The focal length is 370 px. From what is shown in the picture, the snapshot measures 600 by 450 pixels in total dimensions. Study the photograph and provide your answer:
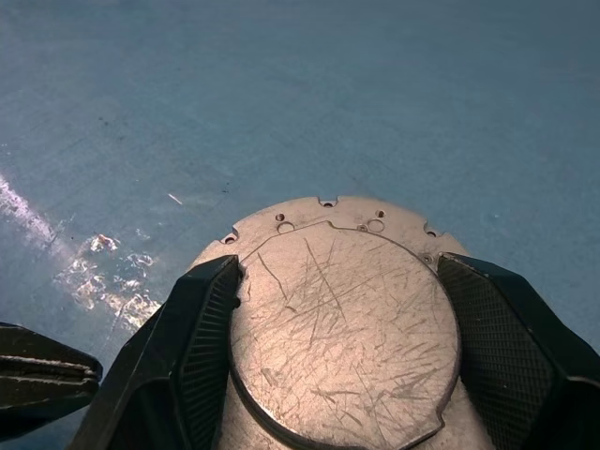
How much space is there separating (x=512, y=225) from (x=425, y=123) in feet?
0.242

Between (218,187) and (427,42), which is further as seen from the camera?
(427,42)

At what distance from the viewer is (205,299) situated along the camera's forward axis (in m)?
0.078

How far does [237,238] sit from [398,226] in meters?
0.049

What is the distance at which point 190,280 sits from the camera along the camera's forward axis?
8.4 centimetres

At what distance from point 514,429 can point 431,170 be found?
133 millimetres

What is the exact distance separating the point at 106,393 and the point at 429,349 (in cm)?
6.4

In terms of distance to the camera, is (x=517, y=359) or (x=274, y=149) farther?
(x=274, y=149)

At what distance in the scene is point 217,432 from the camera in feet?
0.255

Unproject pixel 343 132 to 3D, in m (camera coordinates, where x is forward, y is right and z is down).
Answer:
(0.200, 0.026, -0.049)

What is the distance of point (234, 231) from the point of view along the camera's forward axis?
0.382 feet

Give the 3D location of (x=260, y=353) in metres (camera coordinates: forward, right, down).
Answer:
(0.083, -0.008, 0.029)

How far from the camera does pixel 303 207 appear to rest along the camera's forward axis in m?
0.120

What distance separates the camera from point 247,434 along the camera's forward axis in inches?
3.03

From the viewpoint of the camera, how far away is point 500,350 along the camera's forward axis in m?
0.073

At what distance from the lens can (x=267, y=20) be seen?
0.284 metres

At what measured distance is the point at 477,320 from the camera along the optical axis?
0.269 ft

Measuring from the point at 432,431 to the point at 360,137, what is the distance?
0.152m

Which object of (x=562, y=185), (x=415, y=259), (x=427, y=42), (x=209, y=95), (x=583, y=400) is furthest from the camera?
(x=427, y=42)

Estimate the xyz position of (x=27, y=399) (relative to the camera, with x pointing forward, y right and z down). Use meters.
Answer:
(0.076, -0.055, 0.036)

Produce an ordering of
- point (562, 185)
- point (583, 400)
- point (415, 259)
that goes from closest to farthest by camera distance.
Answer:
point (583, 400) → point (415, 259) → point (562, 185)

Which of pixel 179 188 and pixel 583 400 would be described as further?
pixel 179 188

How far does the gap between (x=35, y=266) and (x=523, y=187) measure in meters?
0.220
